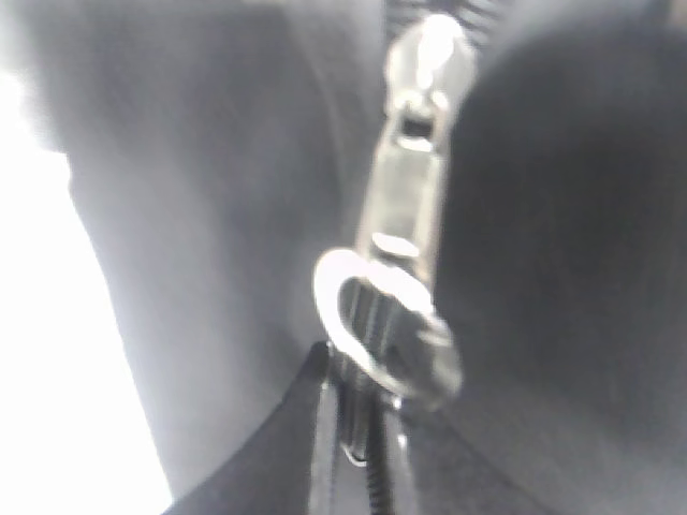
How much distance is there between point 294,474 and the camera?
0.070m

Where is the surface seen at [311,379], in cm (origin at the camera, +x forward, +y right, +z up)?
(9.9, -0.7, -2.6)

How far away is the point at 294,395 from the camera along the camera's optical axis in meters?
0.094

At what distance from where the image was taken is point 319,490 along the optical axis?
0.217 ft

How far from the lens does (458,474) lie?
0.070 meters

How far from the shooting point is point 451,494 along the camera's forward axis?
0.065 m

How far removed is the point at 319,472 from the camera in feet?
0.233

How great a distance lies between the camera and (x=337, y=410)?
9.0 cm

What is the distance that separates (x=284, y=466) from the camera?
7.2 centimetres

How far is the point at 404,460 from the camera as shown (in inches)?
2.90
